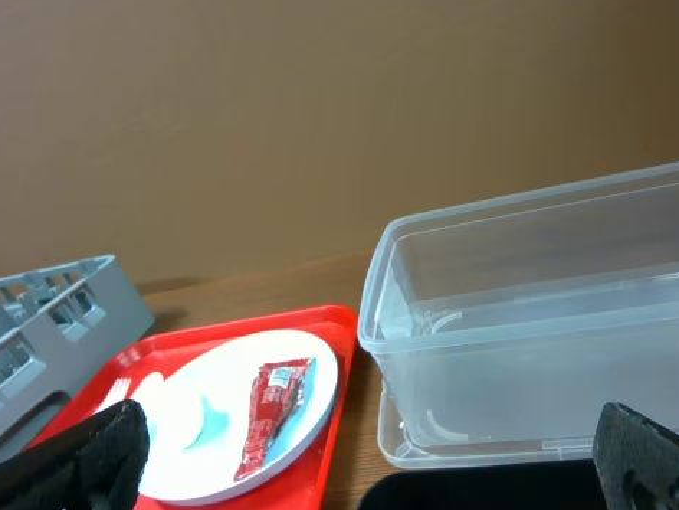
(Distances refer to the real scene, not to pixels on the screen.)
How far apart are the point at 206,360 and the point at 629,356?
36.6cm

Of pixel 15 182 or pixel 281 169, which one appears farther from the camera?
pixel 15 182

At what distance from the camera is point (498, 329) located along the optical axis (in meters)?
0.24

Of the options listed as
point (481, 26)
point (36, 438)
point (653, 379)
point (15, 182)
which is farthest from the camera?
point (15, 182)

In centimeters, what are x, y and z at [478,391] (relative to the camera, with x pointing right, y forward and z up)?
(8.2, 26.8, -8.0)

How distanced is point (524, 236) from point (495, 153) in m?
0.20

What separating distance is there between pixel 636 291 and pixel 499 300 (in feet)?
0.37

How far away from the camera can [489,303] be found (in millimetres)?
422

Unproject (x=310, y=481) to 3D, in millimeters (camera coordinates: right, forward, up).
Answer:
(-19, 316, -153)

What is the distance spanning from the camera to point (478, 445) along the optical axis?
11.46 inches

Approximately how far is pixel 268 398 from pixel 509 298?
23.0 centimetres

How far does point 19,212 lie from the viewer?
28.02 inches

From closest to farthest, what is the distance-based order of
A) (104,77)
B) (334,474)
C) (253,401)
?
(334,474) < (253,401) < (104,77)

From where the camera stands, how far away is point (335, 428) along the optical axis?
0.34 metres

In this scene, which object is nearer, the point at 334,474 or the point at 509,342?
the point at 509,342

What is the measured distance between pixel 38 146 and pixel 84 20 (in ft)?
0.62

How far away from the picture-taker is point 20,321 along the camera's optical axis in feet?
2.21

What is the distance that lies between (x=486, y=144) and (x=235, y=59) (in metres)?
0.32

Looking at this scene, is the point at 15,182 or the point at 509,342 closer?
the point at 509,342

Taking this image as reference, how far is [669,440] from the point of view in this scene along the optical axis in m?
0.07

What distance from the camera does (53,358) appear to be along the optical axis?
495 millimetres

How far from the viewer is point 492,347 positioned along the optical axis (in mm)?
247

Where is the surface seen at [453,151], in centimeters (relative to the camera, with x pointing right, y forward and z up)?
(14.0, 56.0, 12.5)
